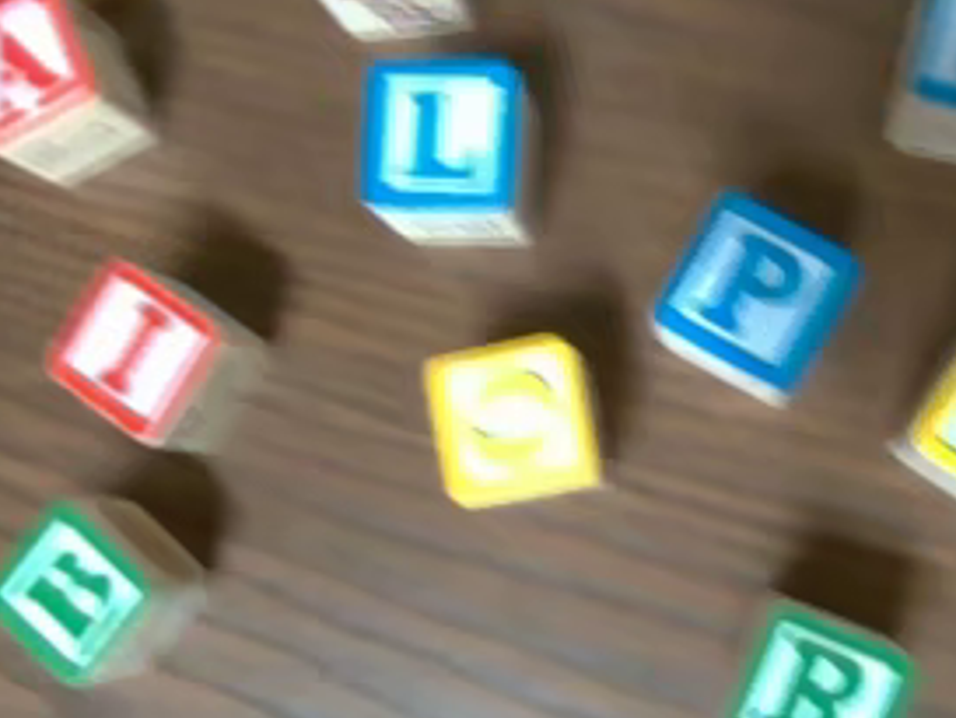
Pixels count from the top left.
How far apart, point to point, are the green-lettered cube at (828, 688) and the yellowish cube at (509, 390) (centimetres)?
8.6
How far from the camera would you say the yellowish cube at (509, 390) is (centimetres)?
22.9
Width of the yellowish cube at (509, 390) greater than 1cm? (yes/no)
Yes
